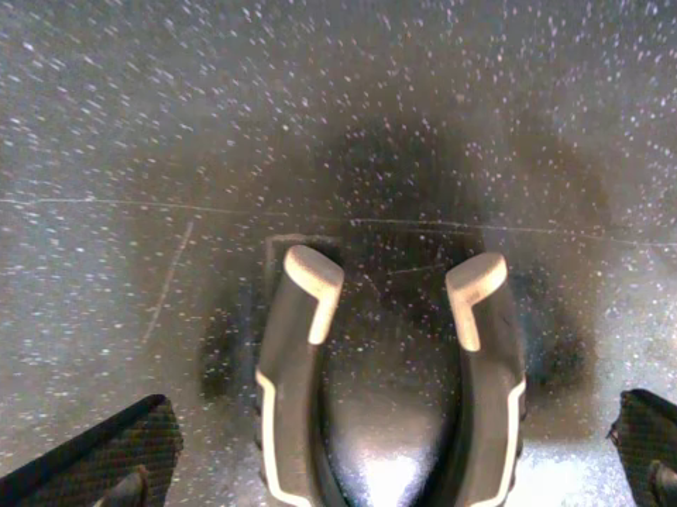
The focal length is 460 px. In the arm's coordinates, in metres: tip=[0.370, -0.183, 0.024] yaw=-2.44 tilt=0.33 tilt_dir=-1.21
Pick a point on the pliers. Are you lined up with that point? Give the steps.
Pliers: at (476, 478)
Spot straight below the gripper: (385, 397)
Gap right in the image: about 0.019 m
Gap up in the image: about -0.010 m
Image right, in the arm's axes = (cos(yaw), sin(yaw)) = (cos(-2.44), sin(-2.44)) = (-0.764, -0.645)
Image up, in the arm's axes = (-sin(yaw), cos(yaw)) = (0.645, -0.764)
Move = gap right * image right + gap up * image up = 0.019 * (-0.764, -0.645) + (-0.010) * (0.645, -0.764) = (-0.021, -0.005) m
Target = tip + move = (0.370, -0.183) + (-0.021, -0.005) = (0.349, -0.188) m
Length of the move = sqrt((-0.021)^2 + (-0.005)^2) = 0.022 m
Lined up (within 0.02 m)? 0.022 >= 0.02, so no
